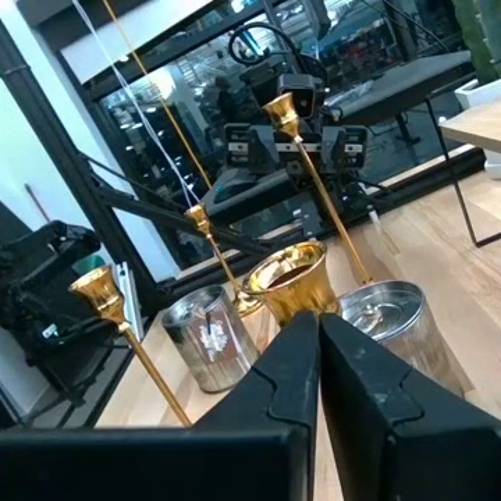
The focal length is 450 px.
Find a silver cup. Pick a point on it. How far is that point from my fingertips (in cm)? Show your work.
Where the fingertips would meet: pixel (325, 330), depth: about 10.9 cm
Silver cup: pixel (205, 327), depth: about 44.7 cm
Ahead = object depth - fingertip depth = 44.7 - 10.9 = 33.8 cm
Right of the fingertips: about -8.6 cm
Down from the fingertips: about 5.5 cm
Straight-line distance = sqrt(ahead^2 + right^2 + down^2) = sqrt(33.8^2 + (-8.6)^2 + 5.5^2) = 35.3 cm
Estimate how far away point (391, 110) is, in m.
0.928
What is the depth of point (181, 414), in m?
0.354
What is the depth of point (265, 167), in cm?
56.7
